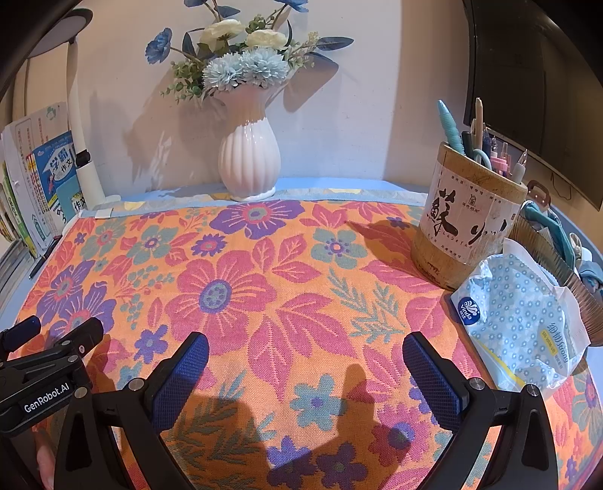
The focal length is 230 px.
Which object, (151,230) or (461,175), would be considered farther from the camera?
(151,230)

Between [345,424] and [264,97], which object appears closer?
[345,424]

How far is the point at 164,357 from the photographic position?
0.139 metres

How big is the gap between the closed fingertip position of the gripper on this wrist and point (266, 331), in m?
0.046

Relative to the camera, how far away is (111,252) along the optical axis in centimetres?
22.8

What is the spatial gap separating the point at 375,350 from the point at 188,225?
25.7cm

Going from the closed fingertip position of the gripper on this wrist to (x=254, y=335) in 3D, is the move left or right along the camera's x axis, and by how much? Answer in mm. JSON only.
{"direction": "left", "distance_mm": 37}

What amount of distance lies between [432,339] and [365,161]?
356mm

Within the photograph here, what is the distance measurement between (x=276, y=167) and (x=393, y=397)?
30.7cm

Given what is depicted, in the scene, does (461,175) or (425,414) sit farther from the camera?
(461,175)

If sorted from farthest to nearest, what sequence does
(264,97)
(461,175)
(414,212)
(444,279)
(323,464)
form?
(414,212) → (264,97) → (444,279) → (461,175) → (323,464)

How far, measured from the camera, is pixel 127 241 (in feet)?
0.805

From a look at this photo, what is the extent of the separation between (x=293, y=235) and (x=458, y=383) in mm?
217

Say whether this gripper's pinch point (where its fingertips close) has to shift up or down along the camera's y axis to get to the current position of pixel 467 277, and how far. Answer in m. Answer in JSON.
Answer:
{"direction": "up", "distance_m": 0.028}

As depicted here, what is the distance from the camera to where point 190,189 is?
385 mm

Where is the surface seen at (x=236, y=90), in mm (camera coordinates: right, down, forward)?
(-82, -214, 212)

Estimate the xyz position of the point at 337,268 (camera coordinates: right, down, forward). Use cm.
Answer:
(3.1, 0.1, 21.5)

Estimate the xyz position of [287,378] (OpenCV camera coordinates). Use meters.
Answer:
(-0.011, 0.071, 0.136)

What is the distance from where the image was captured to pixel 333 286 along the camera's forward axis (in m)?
0.198

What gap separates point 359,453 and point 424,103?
50.5 centimetres

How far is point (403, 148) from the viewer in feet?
1.246

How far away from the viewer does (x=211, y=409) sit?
116 millimetres

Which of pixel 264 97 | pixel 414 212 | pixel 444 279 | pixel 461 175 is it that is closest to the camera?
pixel 461 175

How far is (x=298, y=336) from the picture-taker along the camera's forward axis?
0.161m

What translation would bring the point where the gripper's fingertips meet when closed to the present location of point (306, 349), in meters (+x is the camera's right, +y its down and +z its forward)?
(0.000, 0.020, 0.024)

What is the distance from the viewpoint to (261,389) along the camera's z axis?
5.11 inches

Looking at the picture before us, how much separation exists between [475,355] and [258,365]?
6.55 inches
